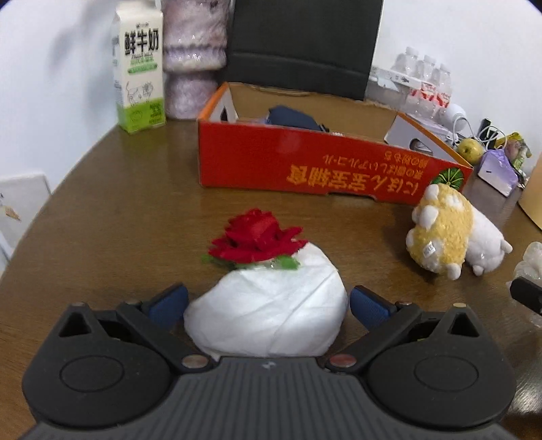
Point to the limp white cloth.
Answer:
[267,304]

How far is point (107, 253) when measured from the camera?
0.563ft

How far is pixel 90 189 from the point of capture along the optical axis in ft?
0.760

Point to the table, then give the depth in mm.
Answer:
(118, 220), 201 mm

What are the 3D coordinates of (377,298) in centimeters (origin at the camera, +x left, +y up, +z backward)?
(-5.3, -3.6, -11.3)

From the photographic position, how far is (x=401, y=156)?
0.227 meters

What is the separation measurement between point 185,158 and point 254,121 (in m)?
0.173

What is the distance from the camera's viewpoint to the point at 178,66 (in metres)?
0.332

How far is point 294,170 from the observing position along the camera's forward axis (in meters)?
0.238

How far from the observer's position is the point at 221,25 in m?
0.316

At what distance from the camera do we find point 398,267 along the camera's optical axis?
0.639ft

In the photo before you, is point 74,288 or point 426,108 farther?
point 426,108

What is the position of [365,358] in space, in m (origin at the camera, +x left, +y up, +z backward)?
(-0.027, -0.037, -0.060)

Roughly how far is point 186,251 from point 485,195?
0.529 m

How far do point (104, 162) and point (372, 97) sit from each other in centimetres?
49.0

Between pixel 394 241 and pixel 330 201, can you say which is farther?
pixel 330 201

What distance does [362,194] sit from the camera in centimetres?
26.2

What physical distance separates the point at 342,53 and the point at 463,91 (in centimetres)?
47.6

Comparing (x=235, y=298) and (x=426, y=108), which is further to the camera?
(x=426, y=108)
